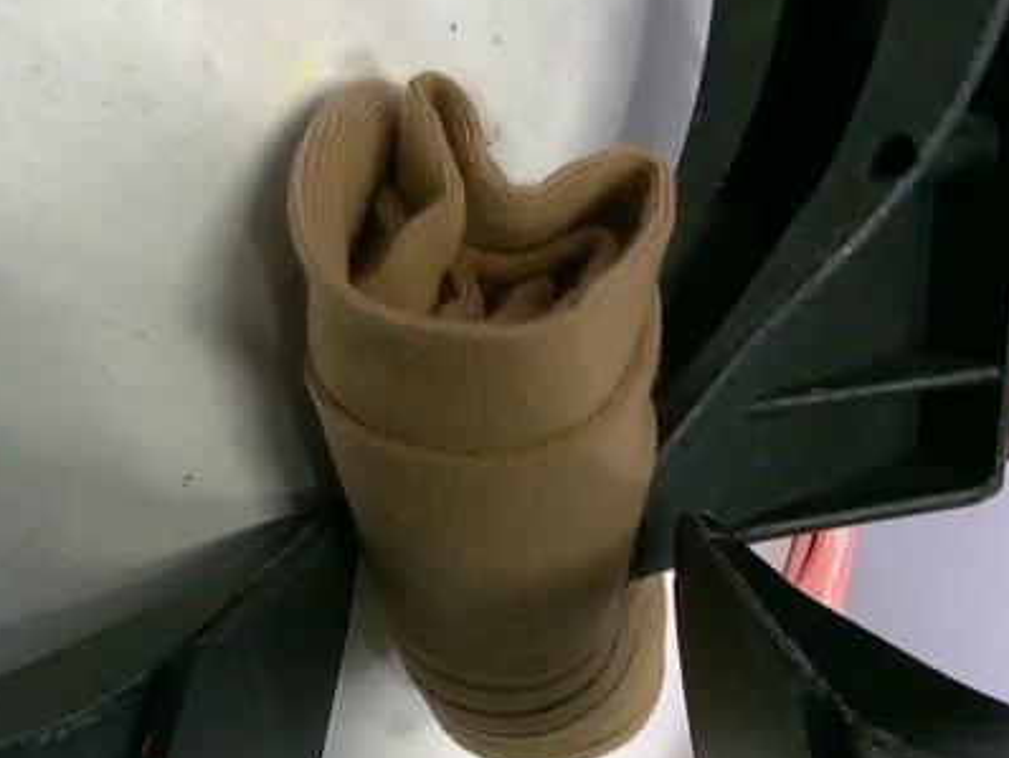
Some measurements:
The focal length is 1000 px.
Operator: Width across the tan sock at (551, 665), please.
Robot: My estimate is 4.4 cm.
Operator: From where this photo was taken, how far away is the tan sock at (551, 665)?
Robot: That's 15.2 cm.
